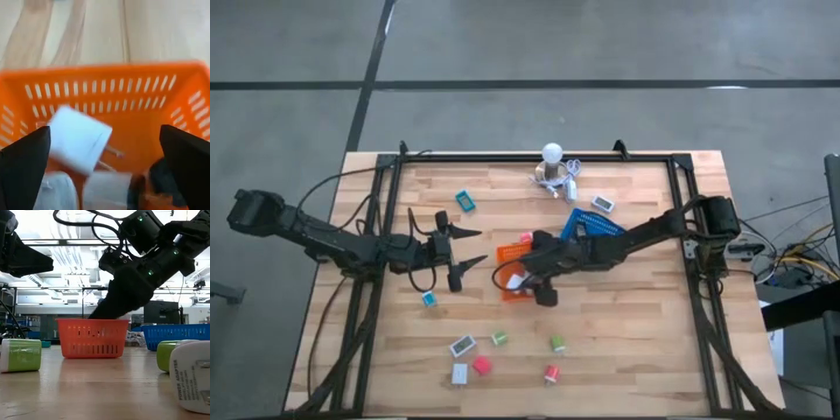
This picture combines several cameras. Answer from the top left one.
The sideways and vertical offset from the gripper's axis to the orange tray at <105, 95> is 0.0 cm left and 0.7 cm up.
To touch the white charger at <77, 140>, the robot must shift its gripper 2.1 cm left, 1.7 cm down and 2.3 cm forward.
The orange slotted plastic basket at <110, 111> lies roughly 6.4 cm from the fingertips.
